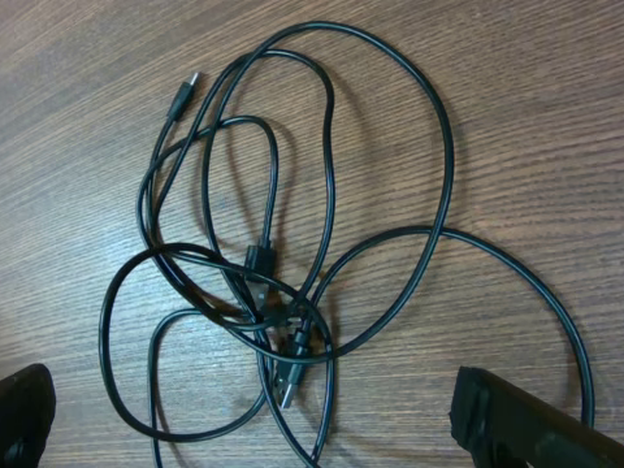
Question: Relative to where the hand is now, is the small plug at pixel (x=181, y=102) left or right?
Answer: left

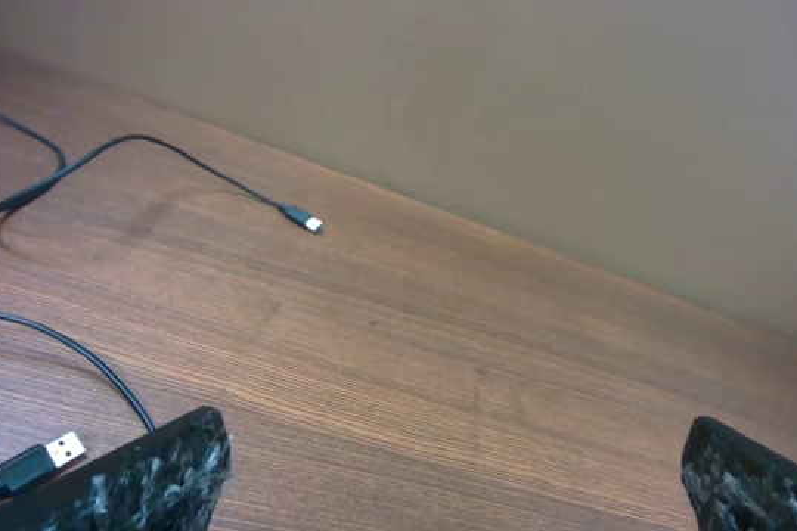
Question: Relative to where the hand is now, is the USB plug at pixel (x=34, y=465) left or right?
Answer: left

